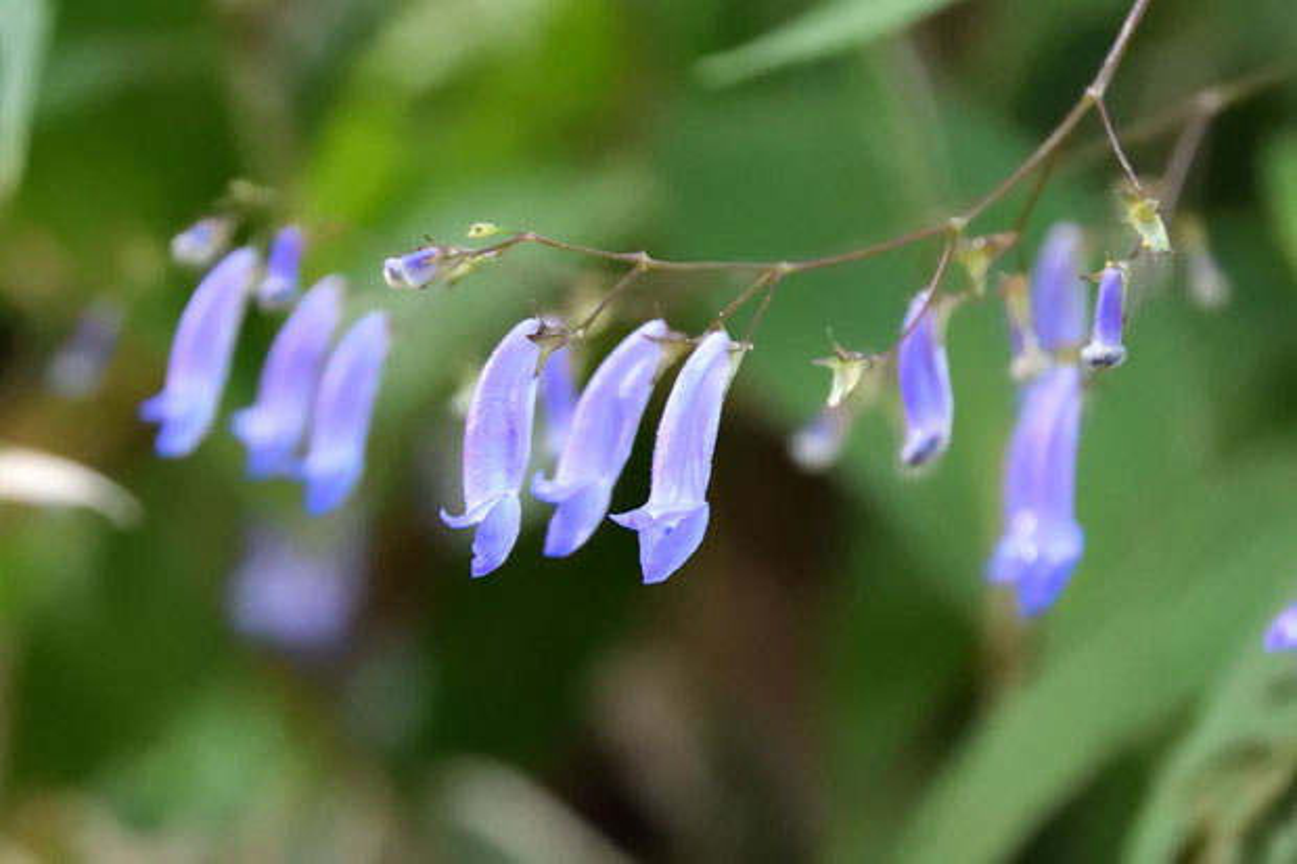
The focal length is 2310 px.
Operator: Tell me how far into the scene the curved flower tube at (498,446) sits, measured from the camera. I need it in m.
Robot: 0.163
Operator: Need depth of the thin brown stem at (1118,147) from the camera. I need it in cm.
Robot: 16.3
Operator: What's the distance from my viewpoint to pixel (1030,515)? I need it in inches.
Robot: 7.0
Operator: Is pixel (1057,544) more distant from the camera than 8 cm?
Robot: Yes.
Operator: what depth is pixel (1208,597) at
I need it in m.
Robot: 0.214
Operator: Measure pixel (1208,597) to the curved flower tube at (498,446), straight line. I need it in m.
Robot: 0.082
